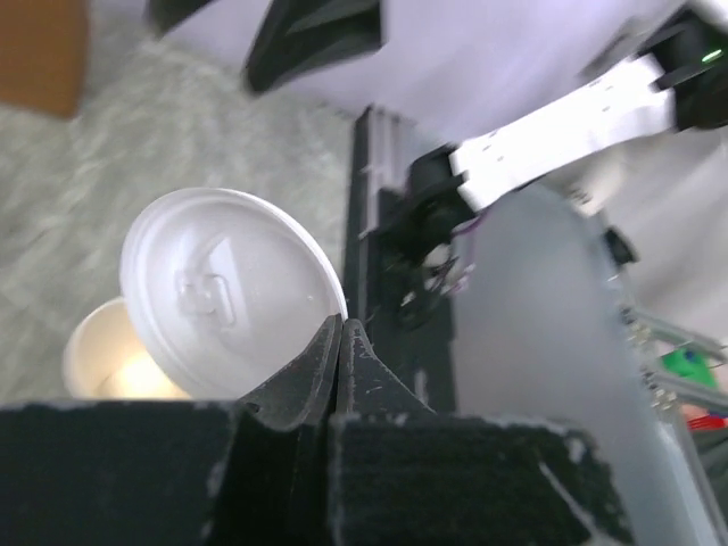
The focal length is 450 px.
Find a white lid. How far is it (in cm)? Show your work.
Location: (231, 287)
Opposite edges: (145, 342), (296, 222)
Size in the image = √((296 − 145)² + (342 − 222)²) = 193 px
Physical size ≈ 7.5 cm
Depth = focal length × physical size ÷ size in the image = 450 × 7.5 ÷ 193 = 17.5 cm
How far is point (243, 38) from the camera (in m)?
0.650
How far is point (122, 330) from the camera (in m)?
0.292
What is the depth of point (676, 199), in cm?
103.5
